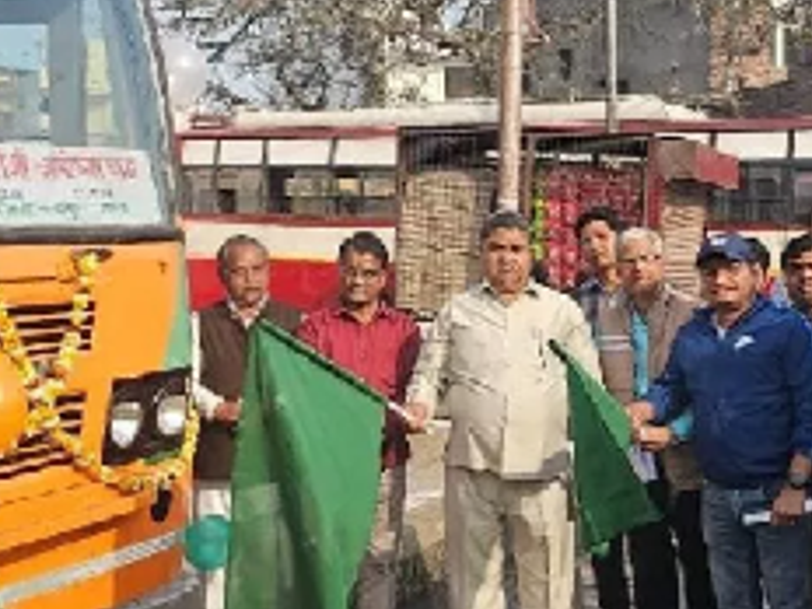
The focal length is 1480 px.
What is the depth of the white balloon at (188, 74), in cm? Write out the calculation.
Edges: (179, 35), (188, 114)
True span ~ 28.6 cm
Span in pixels = sqrt((188 - 179)**2 + (114 - 35)**2) = 80 px
Depth = focal length * true span / span in pixels = 1480 * 28.6 / 80 = 529.1 cm
